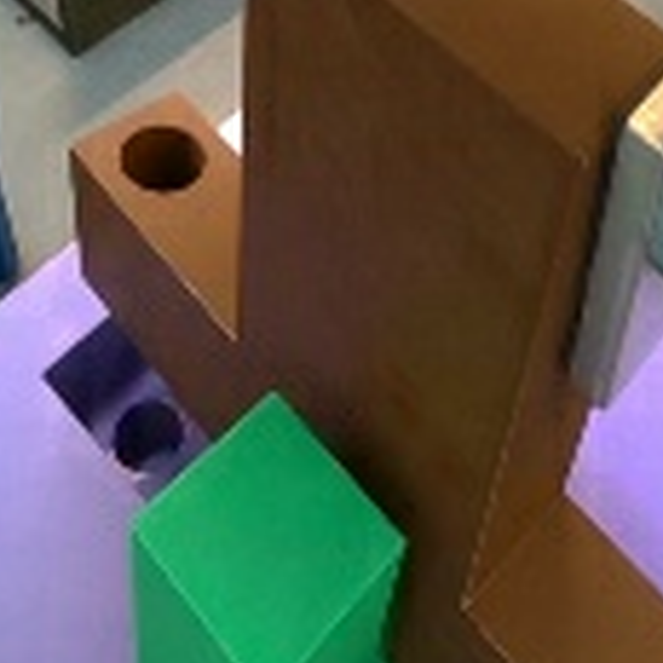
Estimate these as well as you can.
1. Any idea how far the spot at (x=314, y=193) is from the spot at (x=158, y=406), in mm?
122mm
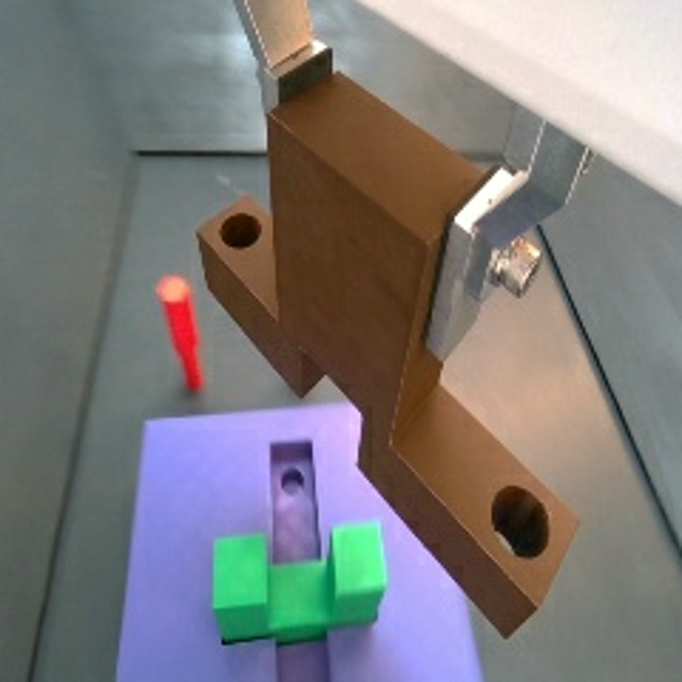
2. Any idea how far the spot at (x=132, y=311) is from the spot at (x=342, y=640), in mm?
340mm
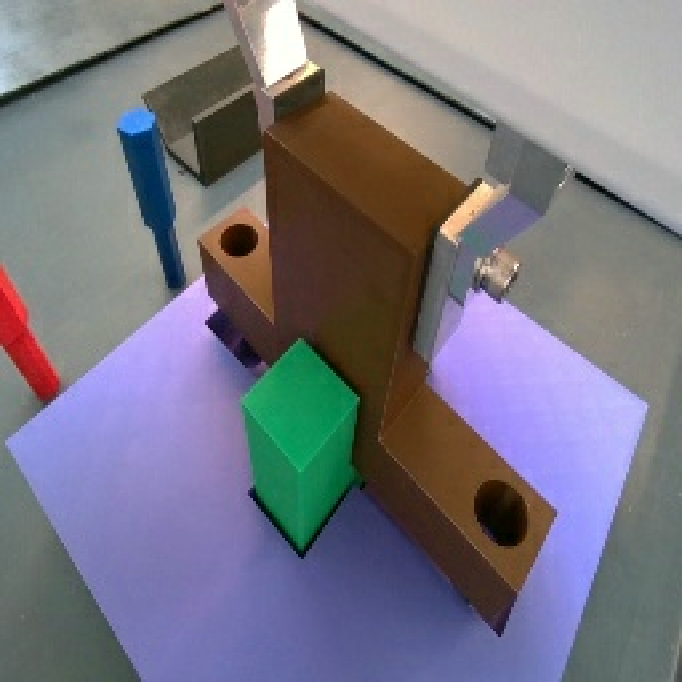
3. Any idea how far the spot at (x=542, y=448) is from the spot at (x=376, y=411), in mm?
105mm
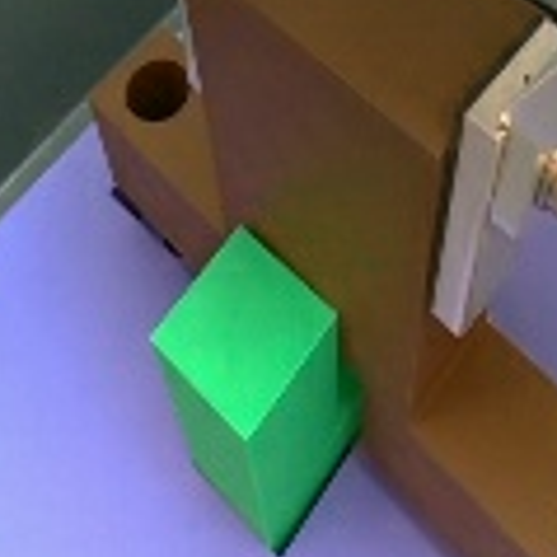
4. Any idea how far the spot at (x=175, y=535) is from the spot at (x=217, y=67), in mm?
101mm
